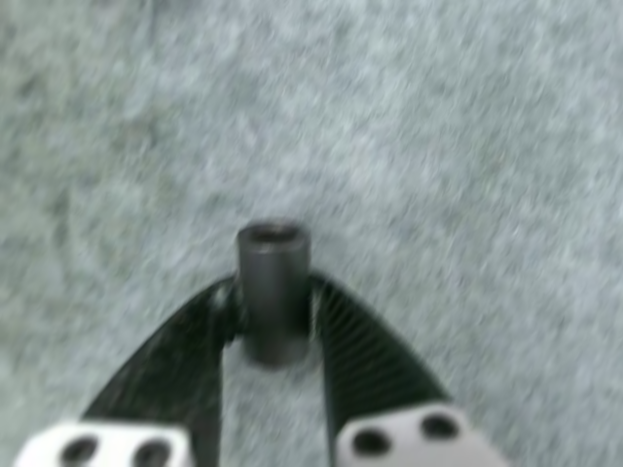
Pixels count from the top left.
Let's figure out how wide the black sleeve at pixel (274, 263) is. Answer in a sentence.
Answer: The real width of the black sleeve at pixel (274, 263) is roughly 17 mm.
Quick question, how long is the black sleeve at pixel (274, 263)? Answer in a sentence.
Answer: The longest side of the black sleeve at pixel (274, 263) is approximately 39 mm.
